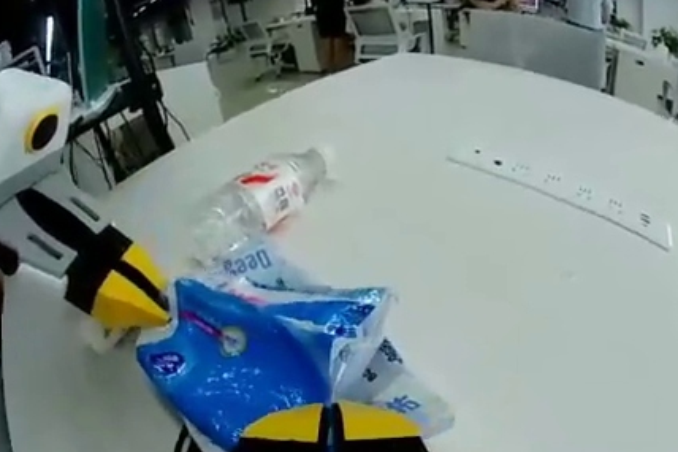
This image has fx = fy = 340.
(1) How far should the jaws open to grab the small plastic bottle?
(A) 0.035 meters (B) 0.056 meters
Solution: B
